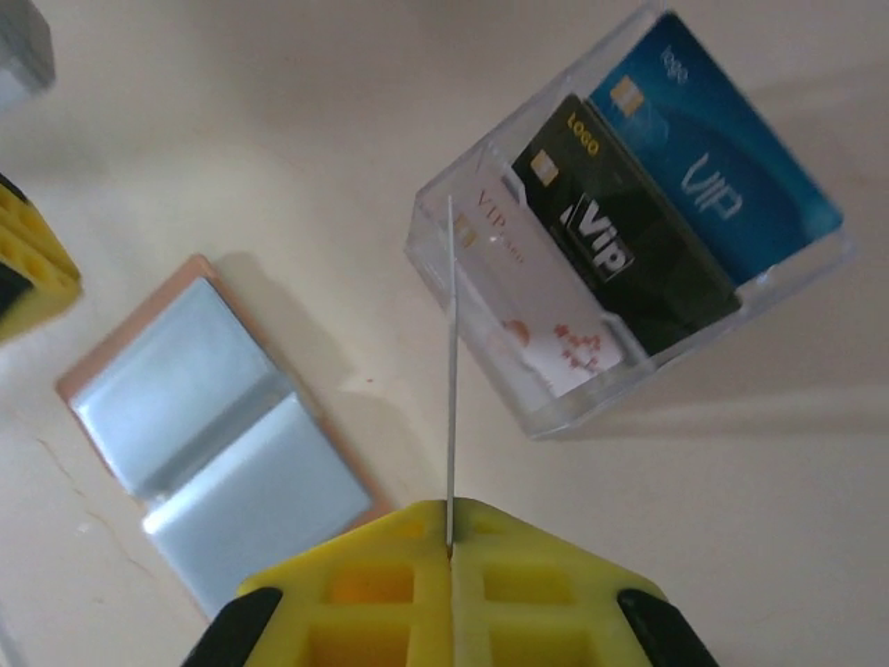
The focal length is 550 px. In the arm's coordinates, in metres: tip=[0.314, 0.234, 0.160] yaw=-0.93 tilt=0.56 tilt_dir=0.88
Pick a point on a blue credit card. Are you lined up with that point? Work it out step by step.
Blue credit card: at (668, 100)
Spot straight below the gripper: (496, 435)
Offset right in the picture ≈ 0.058 m
Offset up in the picture ≈ 0.114 m
Picture right, in the arm's axes = (cos(yaw), sin(yaw)) = (cos(-0.93), sin(-0.93)) = (0.598, -0.802)
Picture up, in the arm's axes = (-sin(yaw), cos(yaw)) = (0.802, 0.598)
Move = offset right · picture right + offset up · picture up = 0.058 · (0.598, -0.802) + 0.114 · (0.802, 0.598) = (0.126, 0.022) m
New position = tip + move = (0.314, 0.234) + (0.126, 0.022) = (0.440, 0.256) m
Length of the move = √(0.126² + 0.022²) = 0.128 m
Lined up (within 0.02 m)? 0.128 ≥ 0.02, so no
